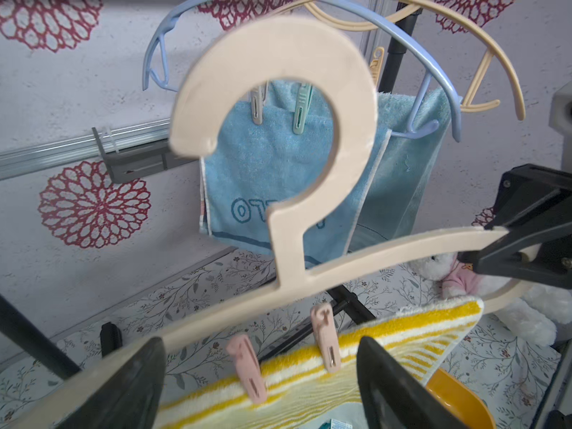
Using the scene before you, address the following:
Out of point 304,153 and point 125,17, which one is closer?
point 304,153

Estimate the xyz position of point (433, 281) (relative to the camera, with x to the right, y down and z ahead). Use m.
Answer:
(0.426, 0.183, 0.745)

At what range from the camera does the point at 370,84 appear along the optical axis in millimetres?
89

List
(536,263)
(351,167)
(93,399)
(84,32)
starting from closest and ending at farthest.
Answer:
(93,399), (351,167), (536,263), (84,32)

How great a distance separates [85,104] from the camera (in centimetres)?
39.7

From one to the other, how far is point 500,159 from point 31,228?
106.9 cm

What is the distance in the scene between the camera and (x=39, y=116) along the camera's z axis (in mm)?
369

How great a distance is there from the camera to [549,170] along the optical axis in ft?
0.691

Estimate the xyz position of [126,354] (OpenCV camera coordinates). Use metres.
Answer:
(-0.093, 0.076, 0.132)

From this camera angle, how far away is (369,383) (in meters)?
0.081

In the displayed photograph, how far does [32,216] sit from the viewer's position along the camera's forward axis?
17.20 inches

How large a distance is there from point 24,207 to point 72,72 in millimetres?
267

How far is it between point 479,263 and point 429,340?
0.201 feet

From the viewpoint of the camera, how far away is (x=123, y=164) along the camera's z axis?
0.394 meters

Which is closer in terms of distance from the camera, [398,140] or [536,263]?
[536,263]

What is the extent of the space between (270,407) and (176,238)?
0.582m

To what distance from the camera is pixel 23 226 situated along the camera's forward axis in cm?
43.7
